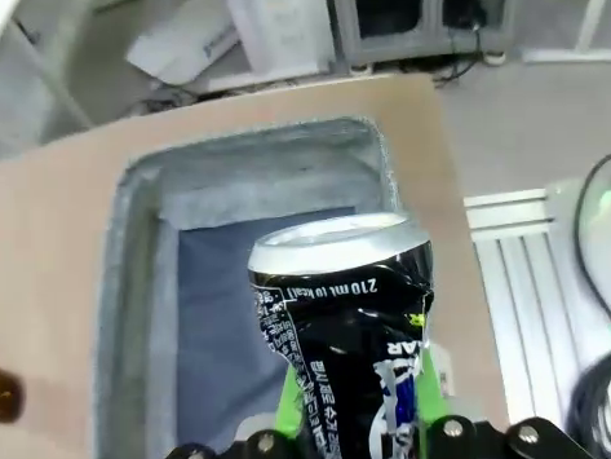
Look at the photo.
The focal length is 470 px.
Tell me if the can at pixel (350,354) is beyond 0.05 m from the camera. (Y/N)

Y

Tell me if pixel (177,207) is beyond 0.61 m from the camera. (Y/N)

N

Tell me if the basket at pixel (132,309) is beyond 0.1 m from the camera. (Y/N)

Y

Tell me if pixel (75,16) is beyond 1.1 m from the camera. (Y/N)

Y

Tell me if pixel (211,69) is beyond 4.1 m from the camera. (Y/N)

N

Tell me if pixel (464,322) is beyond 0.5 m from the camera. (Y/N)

N

